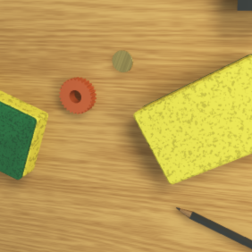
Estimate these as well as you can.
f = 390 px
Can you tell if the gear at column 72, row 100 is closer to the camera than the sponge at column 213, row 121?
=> No.
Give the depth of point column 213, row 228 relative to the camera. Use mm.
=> Depth: 367 millimetres.
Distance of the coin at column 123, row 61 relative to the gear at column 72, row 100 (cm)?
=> Around 6.3 centimetres.
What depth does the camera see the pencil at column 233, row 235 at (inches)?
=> Looks like 14.3 inches.
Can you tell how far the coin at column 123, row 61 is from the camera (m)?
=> The coin at column 123, row 61 sits about 0.359 metres away.
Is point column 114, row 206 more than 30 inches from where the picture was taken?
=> No.
